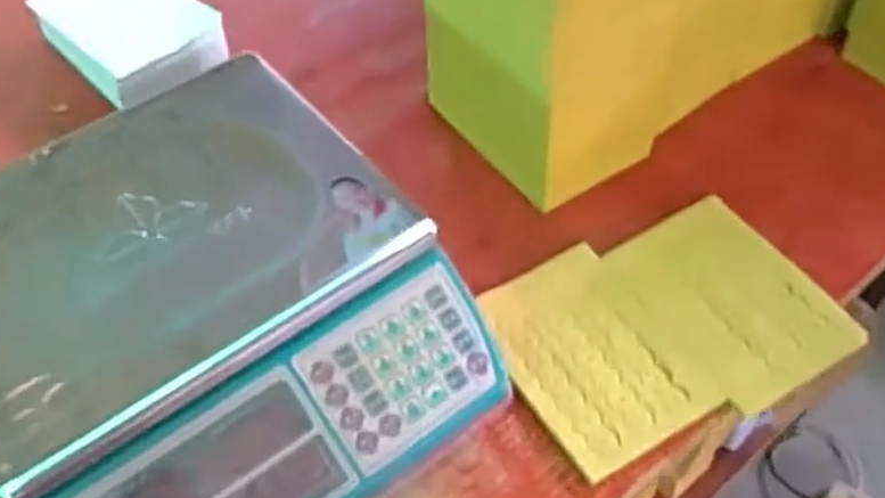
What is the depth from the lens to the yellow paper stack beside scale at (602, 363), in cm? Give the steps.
Edge pixels: (531, 269), (660, 444)
Real span parallel to the image plane ≈ 15.5 cm
Span in the image = sqrt((660 - 531)^2 + (444 - 269)^2) = 217 px
Focal length ≈ 840 px
Depth = focal length * real span / span in the image = 840 * 15.5 / 217 = 60.0 cm
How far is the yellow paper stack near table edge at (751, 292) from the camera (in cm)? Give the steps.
Edge pixels: (642, 232), (813, 379)
Real span parallel to the image plane ≈ 16.9 cm
Span in the image = sqrt((813 - 642)^2 + (379 - 232)^2) = 225 px
Depth = focal length * real span / span in the image = 840 * 16.9 / 225 = 63.1 cm
